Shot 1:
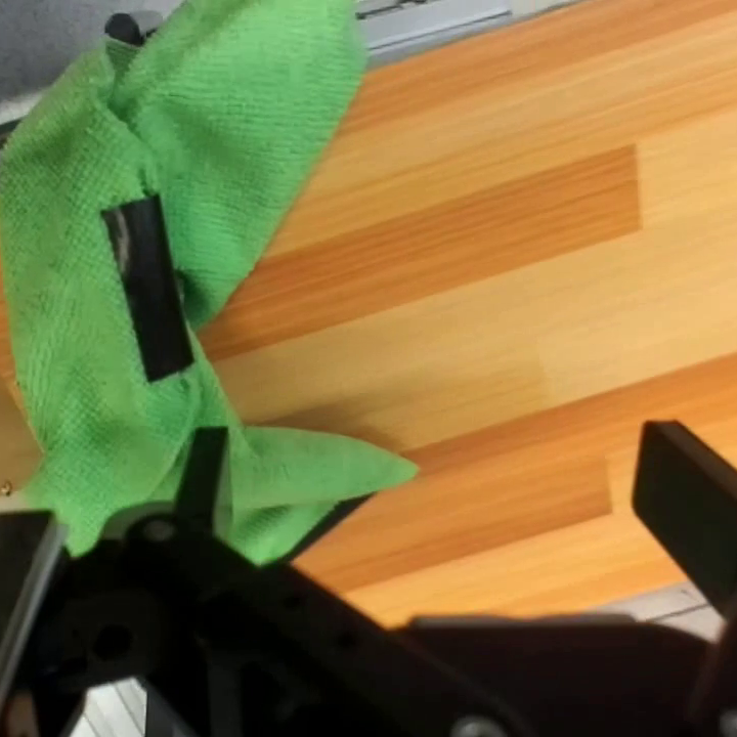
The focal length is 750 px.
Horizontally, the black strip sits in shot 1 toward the left.
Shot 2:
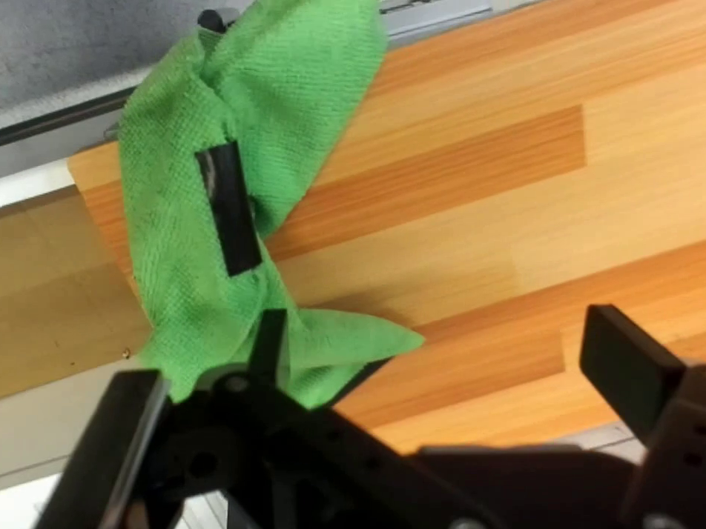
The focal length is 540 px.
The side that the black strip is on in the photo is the left.
